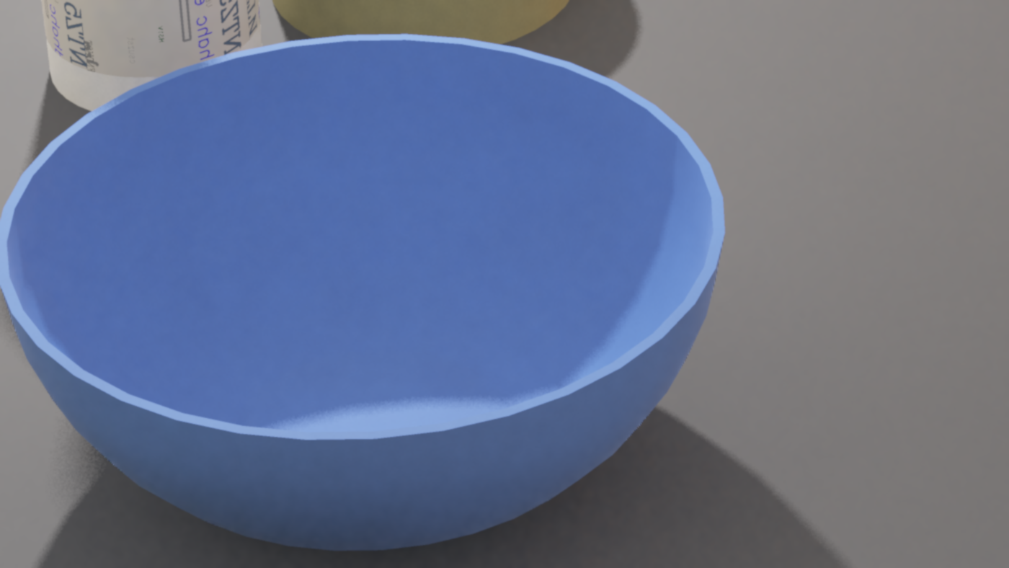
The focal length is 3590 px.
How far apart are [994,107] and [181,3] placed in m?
0.25

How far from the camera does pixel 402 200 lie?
1020mm

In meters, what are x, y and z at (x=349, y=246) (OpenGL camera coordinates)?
(-0.044, 0.011, -1.019)

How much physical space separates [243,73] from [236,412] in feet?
0.32

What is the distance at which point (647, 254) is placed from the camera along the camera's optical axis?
0.98 meters

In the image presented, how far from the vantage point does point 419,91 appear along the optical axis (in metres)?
1.01

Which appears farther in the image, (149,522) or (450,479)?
(149,522)

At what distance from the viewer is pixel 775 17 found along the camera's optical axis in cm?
115.6

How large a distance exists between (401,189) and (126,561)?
0.15 metres

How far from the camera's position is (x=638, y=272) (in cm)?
97.9

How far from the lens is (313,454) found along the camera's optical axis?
860 millimetres

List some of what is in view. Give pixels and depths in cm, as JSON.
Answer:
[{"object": "bowl", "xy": [362, 282], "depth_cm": 101.6}]

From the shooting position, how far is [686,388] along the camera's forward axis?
39.04 inches

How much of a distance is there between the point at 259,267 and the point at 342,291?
0.02 metres

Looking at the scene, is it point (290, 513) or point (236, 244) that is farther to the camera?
point (236, 244)

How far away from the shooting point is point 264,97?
39.80 inches

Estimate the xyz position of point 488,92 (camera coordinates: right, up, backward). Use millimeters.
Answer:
(-5, 54, -1009)

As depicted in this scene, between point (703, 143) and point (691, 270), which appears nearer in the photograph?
point (691, 270)
